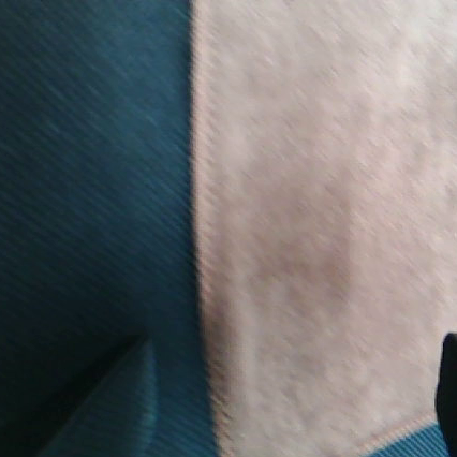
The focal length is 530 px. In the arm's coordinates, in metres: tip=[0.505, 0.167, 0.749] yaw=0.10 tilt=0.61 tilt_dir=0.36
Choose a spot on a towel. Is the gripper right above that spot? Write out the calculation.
Towel: at (384, 215)
Spot straight below the gripper: (247, 339)
Offset right in the picture ≈ 0.052 m
Offset up in the picture ≈ 0.028 m
Picture right, in the arm's axes = (cos(yaw), sin(yaw)) = (cos(0.10), sin(0.10)) = (0.995, 0.100)
Picture up, in the arm's axes = (-sin(yaw), cos(yaw)) = (-0.100, 0.995)
Move = offset right × picture right + offset up × picture up = 0.052 × (0.995, 0.100) + 0.028 × (-0.100, 0.995) = (0.049, 0.033) m
Target = tip + move = (0.505, 0.167) + (0.049, 0.033) = (0.554, 0.200) m
Length of the move = √(0.049² + 0.033²) = 0.059 m
Lined up (within 0.02 m)? 0.059 ≥ 0.02, so no
